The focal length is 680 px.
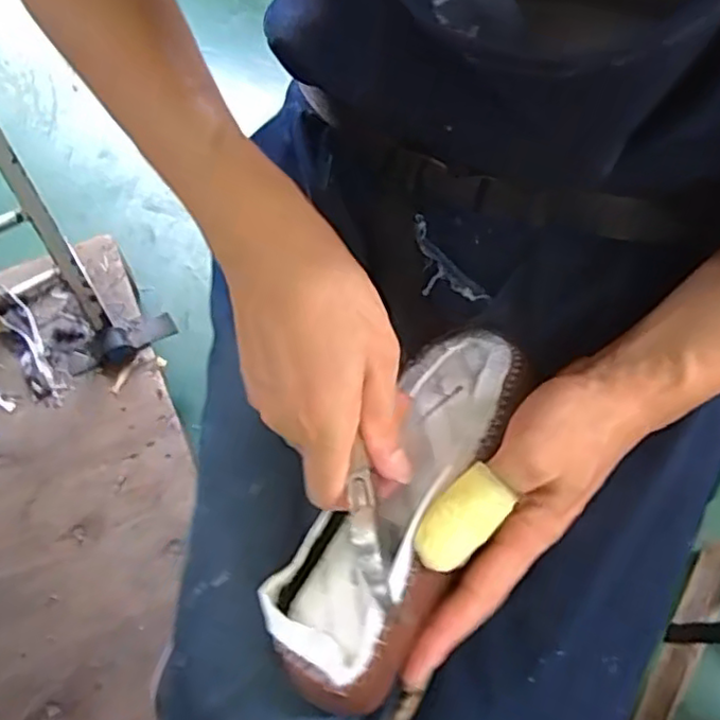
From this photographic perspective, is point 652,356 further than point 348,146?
No

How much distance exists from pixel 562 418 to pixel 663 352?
0.209 feet

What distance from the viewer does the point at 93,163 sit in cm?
127.5

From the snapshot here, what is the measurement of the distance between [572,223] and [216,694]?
0.32 metres

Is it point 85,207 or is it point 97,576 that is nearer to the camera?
point 97,576

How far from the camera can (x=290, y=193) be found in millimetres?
320

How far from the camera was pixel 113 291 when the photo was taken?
1.03m

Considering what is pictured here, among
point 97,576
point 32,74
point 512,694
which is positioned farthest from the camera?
point 32,74

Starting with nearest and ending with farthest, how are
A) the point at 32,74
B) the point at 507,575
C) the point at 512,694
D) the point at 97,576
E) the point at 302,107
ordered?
the point at 507,575, the point at 512,694, the point at 302,107, the point at 97,576, the point at 32,74

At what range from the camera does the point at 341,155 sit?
16.21 inches

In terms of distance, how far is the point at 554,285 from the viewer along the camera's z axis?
0.40 meters

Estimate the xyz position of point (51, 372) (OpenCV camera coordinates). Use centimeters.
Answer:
(-44.4, 1.7, 95.7)

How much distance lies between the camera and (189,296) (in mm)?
1133

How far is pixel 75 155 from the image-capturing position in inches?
50.75

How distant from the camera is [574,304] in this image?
1.314ft

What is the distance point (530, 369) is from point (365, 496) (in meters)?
0.13

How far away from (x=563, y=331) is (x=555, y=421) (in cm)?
8.5

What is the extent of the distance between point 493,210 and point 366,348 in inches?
5.18

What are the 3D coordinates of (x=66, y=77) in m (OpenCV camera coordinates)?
(-0.619, -0.595, 1.371)

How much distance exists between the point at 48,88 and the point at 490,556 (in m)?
1.42

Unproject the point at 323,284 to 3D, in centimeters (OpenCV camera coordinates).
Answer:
(-1.7, -3.6, 31.7)

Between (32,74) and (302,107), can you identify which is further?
(32,74)

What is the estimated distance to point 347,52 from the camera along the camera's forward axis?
0.29 meters
